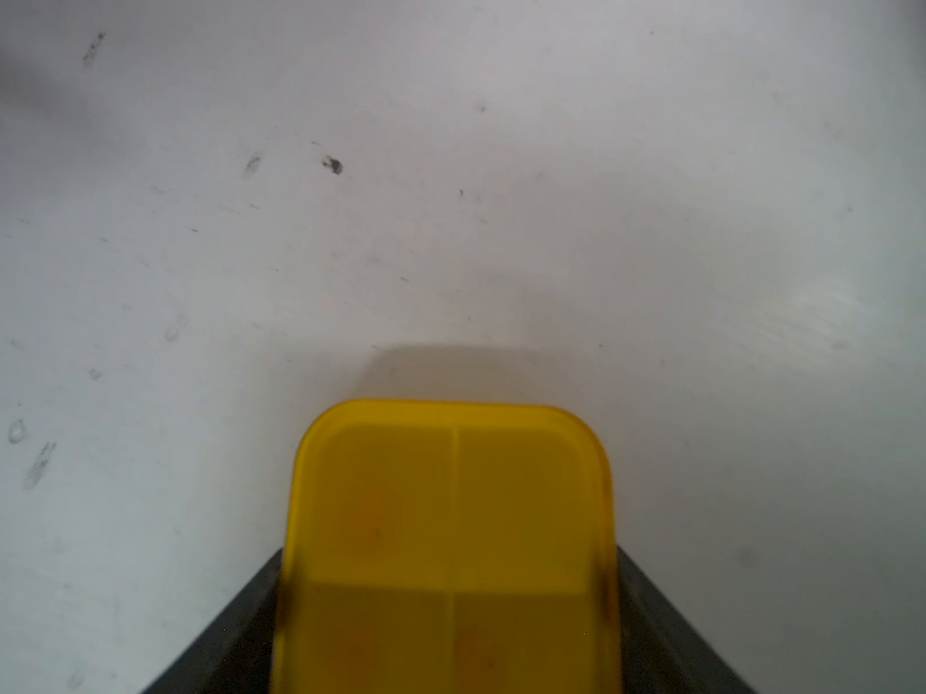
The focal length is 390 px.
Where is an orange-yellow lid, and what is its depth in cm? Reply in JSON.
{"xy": [448, 576], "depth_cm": 7.8}
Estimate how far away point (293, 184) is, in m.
0.12
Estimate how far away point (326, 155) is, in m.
0.12
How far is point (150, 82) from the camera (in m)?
0.12
